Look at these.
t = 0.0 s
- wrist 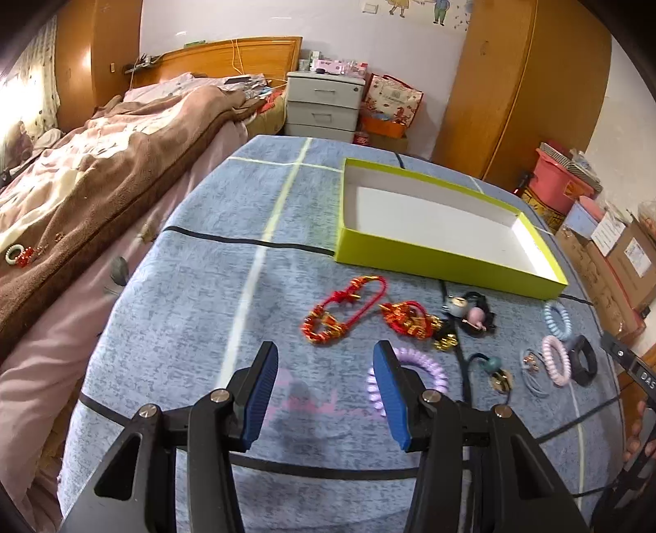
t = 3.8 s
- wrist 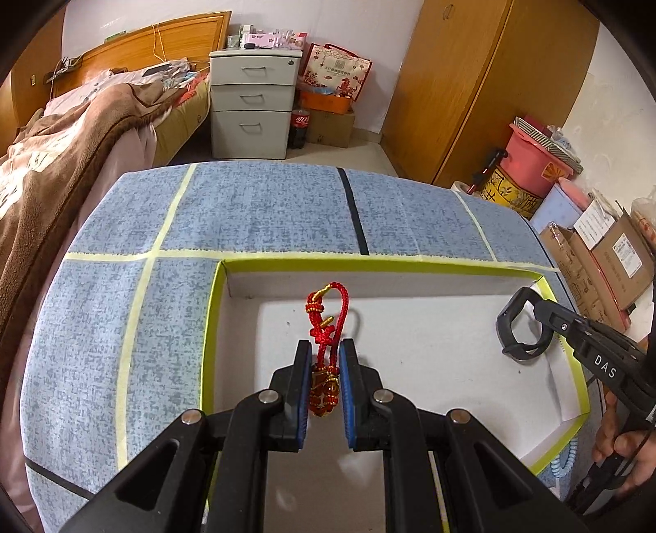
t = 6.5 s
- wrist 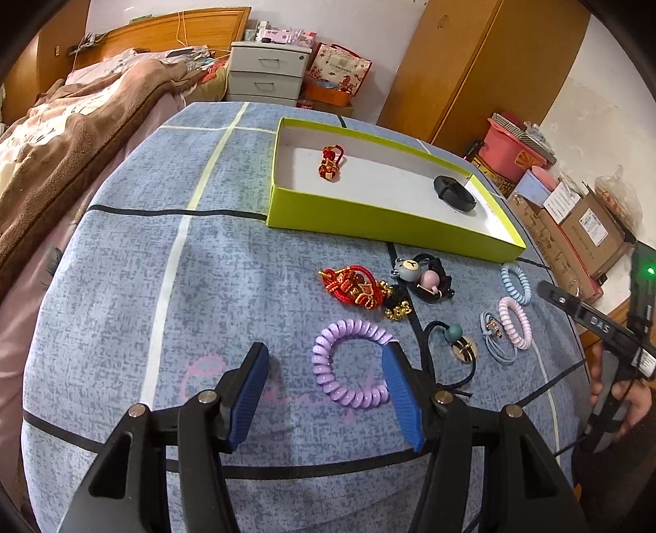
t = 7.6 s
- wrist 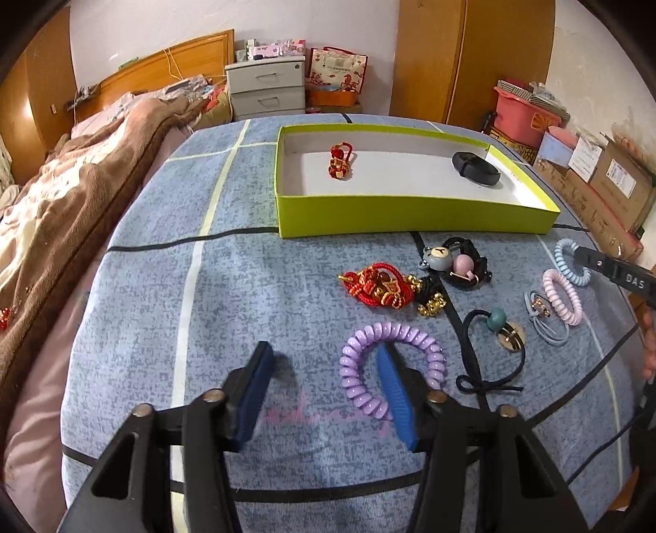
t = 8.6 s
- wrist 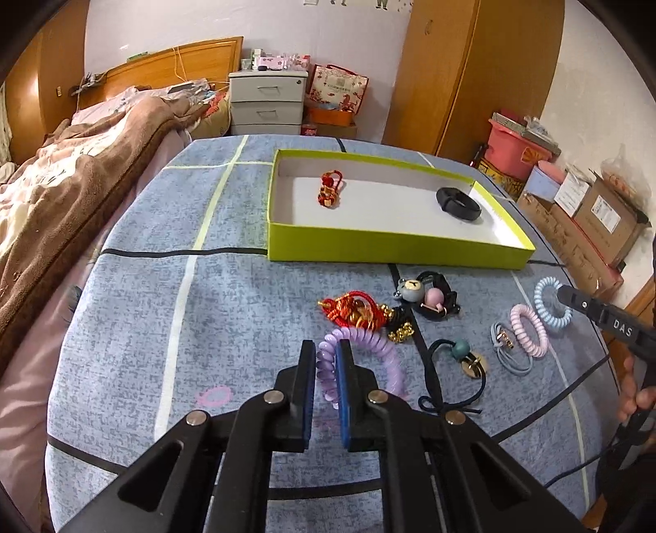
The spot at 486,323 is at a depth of 172 mm.
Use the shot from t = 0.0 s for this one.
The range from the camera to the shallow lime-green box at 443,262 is 189 mm.
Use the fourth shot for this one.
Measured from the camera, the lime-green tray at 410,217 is 165 mm away.
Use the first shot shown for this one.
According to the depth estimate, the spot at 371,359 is 151 mm from the camera.
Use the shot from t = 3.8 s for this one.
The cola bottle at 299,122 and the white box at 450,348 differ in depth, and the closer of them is the white box.
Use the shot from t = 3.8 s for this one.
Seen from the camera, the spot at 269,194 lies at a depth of 209 mm.
